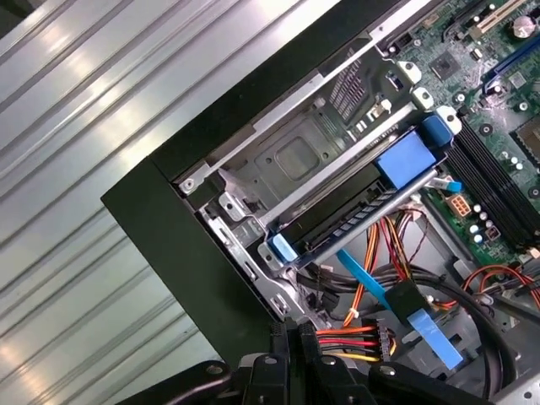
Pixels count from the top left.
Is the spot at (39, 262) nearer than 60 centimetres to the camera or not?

Yes

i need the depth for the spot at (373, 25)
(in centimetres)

17.0

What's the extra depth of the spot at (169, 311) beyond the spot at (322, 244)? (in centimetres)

16.0

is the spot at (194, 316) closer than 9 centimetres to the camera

No

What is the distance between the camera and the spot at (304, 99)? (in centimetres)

17.6

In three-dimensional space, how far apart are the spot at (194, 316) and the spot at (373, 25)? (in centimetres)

17.7

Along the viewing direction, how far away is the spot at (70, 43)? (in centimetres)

35.2

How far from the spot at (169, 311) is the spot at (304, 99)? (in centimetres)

27.8

